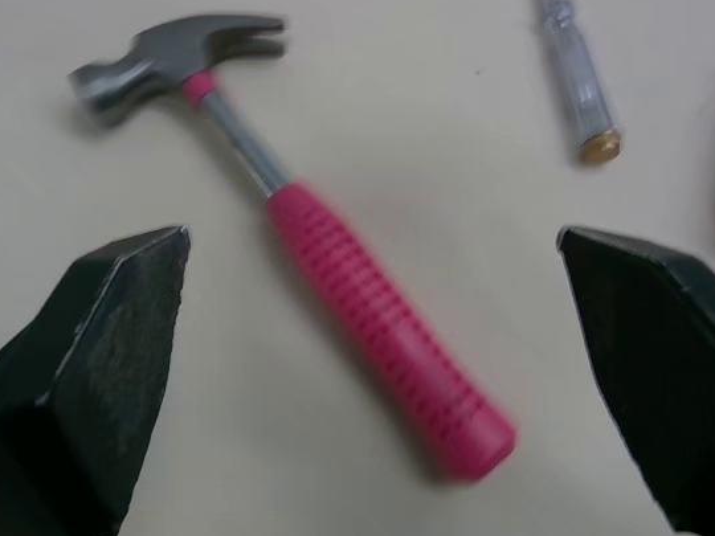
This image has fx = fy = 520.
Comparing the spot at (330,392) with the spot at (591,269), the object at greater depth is the spot at (330,392).
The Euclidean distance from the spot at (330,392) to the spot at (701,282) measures 3 inches.
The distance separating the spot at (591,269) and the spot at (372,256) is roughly 3 inches.
